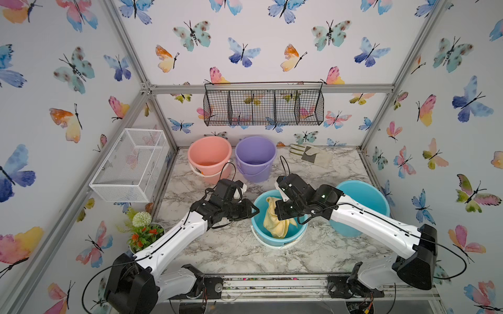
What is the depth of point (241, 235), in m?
0.89
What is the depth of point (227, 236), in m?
0.89
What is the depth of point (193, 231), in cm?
51.3
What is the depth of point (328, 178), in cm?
108.3
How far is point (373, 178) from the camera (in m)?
1.15
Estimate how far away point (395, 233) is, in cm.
43.4
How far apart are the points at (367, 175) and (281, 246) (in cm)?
67.9
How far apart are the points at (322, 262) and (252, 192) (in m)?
0.45
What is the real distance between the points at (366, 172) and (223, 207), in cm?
87.6
